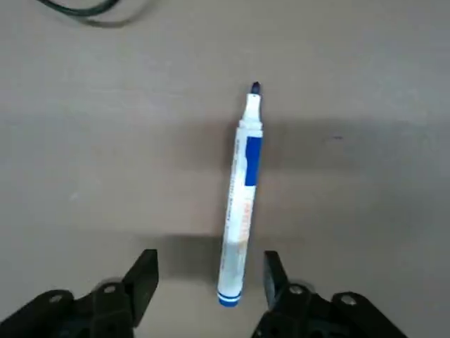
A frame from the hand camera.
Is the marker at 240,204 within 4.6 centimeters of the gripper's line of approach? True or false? true
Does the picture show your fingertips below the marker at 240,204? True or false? true
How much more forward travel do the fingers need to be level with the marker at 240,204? 8 millimeters
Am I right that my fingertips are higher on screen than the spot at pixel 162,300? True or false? true
